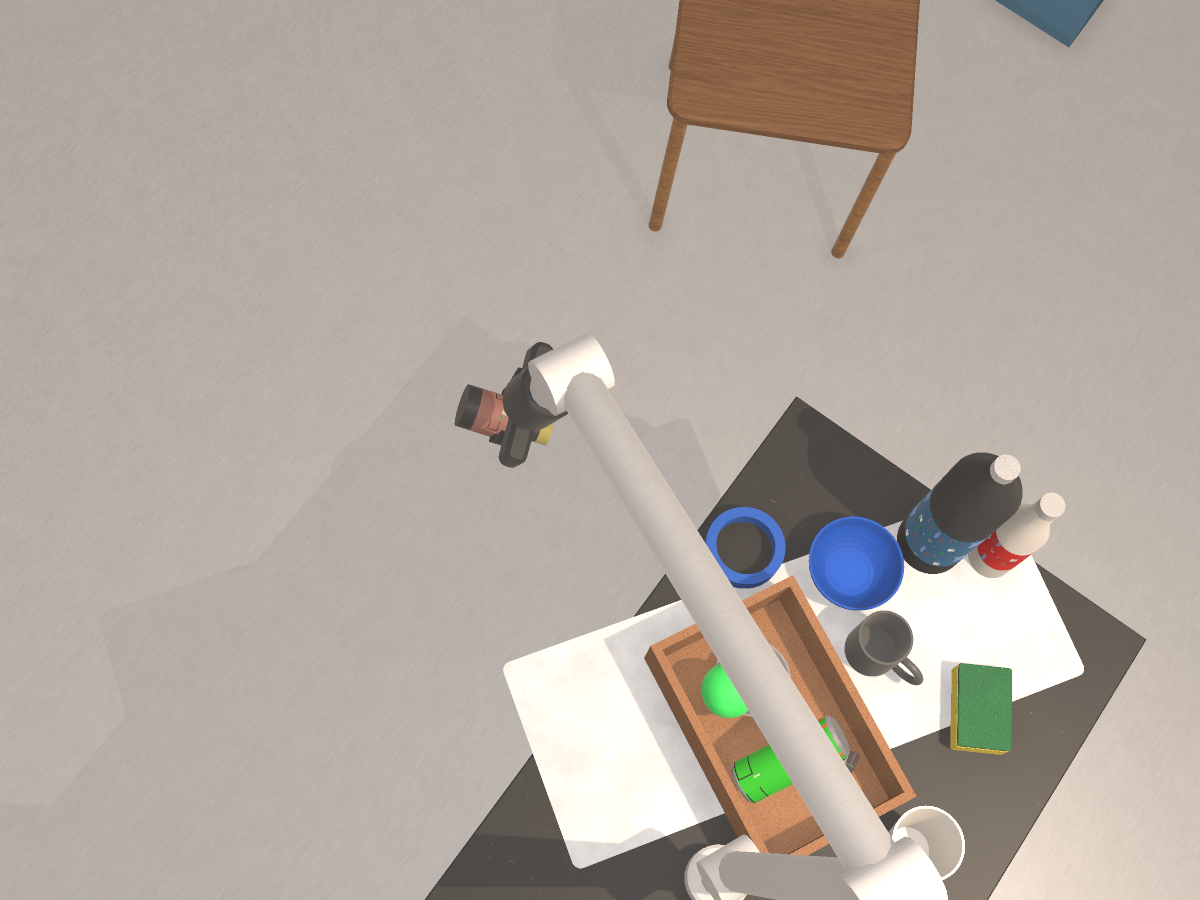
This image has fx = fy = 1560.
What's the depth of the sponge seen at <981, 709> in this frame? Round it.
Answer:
1.9m.
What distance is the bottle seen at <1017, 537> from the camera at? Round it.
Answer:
1.9m.
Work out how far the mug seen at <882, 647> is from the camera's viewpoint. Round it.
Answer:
2.0m.
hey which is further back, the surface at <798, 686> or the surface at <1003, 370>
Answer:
The surface at <1003, 370>.
